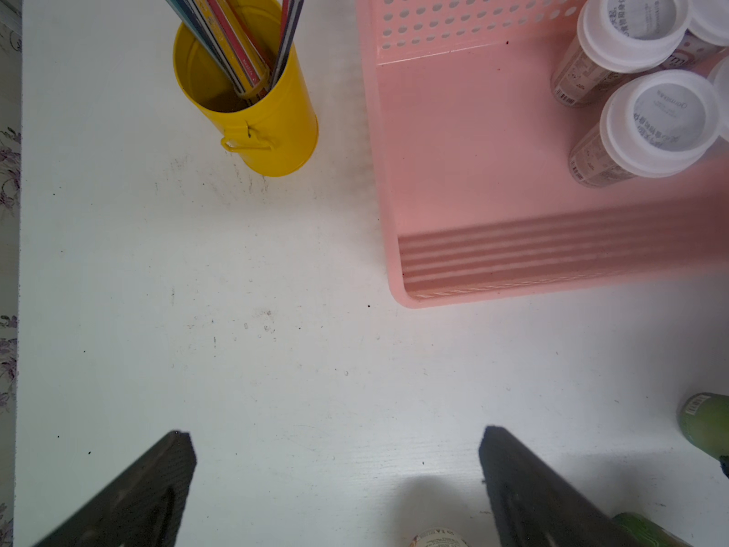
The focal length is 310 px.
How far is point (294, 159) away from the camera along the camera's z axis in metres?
0.30

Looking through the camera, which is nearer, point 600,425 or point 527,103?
point 600,425

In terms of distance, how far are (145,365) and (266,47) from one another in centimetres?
31.7

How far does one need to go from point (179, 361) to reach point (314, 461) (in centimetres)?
16.8

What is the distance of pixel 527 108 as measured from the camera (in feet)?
1.05

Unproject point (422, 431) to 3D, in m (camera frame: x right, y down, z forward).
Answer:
(0.053, 0.141, 0.300)

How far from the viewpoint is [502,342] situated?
30.6 cm

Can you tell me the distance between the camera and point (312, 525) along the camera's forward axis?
29.5 cm

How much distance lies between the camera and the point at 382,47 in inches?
12.11

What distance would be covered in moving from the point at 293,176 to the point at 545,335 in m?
0.29

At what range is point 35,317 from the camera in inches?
12.31

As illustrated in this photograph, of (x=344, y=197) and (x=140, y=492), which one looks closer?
(x=140, y=492)

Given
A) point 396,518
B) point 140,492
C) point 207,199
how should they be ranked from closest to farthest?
1. point 140,492
2. point 396,518
3. point 207,199

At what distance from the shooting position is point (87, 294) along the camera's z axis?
31.4cm

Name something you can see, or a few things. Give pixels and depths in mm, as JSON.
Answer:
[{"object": "yellow pencil cup", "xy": [284, 128], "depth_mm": 249}]

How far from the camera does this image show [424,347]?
30.6cm

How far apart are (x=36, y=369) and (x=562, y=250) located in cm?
56.3

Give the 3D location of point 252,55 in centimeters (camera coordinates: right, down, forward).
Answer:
(-8.8, -16.0, 23.1)
